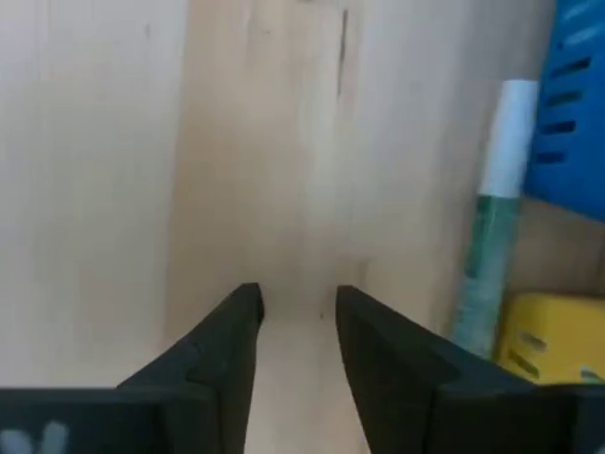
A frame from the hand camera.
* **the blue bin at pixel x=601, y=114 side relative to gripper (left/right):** right
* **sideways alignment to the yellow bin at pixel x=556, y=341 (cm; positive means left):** -6.2
